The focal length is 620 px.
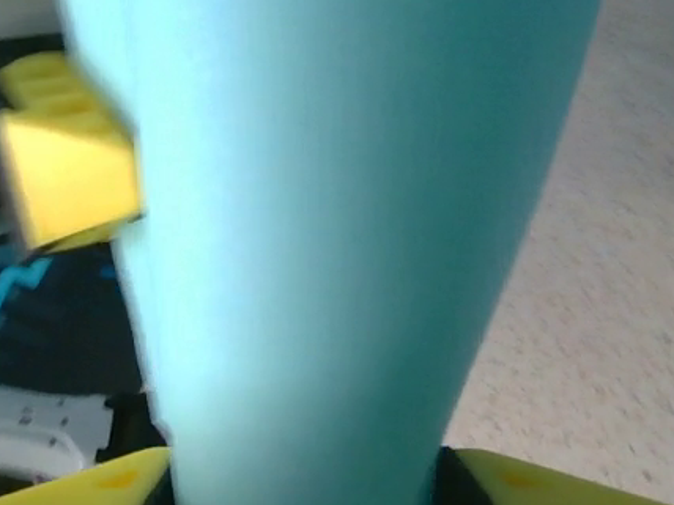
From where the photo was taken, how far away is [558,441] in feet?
1.221

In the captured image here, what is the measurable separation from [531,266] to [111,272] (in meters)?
0.567

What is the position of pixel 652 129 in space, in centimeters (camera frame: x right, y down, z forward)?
(20.5, -8.0, 40.8)

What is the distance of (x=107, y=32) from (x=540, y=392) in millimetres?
339

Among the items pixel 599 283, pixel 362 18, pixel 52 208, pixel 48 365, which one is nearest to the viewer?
pixel 362 18

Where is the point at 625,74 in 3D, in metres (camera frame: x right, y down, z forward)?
(0.204, -0.126, 0.444)

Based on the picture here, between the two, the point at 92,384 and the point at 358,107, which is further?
the point at 92,384

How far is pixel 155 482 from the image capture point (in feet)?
0.260

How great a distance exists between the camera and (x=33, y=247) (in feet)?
0.487

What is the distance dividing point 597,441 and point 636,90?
23.9cm

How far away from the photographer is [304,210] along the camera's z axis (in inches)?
2.62

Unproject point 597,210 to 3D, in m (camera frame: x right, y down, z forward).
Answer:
(0.173, -0.028, 0.416)

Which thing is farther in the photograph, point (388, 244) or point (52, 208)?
point (52, 208)

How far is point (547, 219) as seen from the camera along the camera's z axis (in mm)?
445

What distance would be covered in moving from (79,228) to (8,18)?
0.088 m

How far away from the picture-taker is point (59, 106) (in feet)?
0.477

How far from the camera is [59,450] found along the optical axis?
0.473 meters

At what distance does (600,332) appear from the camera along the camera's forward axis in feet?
1.244

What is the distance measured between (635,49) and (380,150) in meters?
0.455

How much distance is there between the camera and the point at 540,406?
1.277 feet

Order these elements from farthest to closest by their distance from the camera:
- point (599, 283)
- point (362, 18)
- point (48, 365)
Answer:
point (48, 365), point (599, 283), point (362, 18)

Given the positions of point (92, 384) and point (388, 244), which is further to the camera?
point (92, 384)

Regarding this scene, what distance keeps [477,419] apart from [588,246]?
0.136 m
